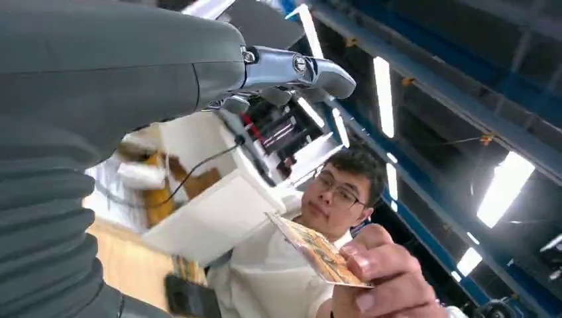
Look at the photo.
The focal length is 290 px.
1. Please tell me the depth of the spot at pixel (272, 201) as seen from the camera. Roughly is fine. Say it as you would aloud.
sixty-one centimetres
